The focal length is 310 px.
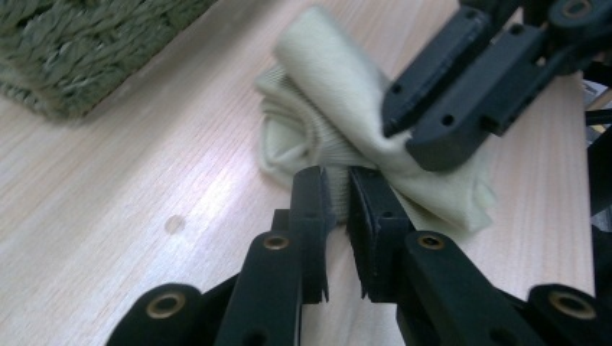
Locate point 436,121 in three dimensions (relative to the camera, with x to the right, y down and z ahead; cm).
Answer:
(3.1, -1.2, 7.3)

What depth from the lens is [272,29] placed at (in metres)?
0.152

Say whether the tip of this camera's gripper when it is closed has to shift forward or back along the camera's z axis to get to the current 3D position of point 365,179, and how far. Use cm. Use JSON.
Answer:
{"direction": "back", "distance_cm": 2.8}

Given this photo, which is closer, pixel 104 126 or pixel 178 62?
pixel 104 126

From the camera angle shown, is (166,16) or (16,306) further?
(166,16)

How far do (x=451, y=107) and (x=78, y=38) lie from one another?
4.34 inches

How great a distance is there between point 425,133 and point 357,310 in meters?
0.060

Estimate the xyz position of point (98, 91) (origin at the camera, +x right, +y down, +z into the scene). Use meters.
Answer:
(-0.073, -0.029, 0.110)

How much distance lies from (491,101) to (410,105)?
19 millimetres

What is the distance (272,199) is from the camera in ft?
0.364

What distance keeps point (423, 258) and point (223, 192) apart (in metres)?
0.073

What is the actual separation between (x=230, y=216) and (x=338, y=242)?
0.037 metres

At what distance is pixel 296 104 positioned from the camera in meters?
0.088

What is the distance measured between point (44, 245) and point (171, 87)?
0.069 metres

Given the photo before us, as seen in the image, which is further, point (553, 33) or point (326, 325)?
point (326, 325)

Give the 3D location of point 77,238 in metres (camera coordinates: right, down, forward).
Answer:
(-0.068, 0.020, 0.093)

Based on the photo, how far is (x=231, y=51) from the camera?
140 millimetres

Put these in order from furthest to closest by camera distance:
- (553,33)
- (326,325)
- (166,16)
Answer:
(166,16), (326,325), (553,33)

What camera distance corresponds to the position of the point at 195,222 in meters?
0.102

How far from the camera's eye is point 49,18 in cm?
8.5

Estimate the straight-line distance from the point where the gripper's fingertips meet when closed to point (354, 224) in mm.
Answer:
27

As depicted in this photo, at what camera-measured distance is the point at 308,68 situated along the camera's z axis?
0.252ft

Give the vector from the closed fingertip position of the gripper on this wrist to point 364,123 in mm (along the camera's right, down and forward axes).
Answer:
(5, -19, -32)

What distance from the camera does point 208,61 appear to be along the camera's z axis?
0.135 m

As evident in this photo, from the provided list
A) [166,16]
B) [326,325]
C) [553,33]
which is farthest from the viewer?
[166,16]

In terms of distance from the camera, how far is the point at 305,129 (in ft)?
0.313

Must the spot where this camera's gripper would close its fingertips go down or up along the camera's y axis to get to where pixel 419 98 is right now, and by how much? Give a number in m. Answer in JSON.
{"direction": "up", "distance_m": 0.025}
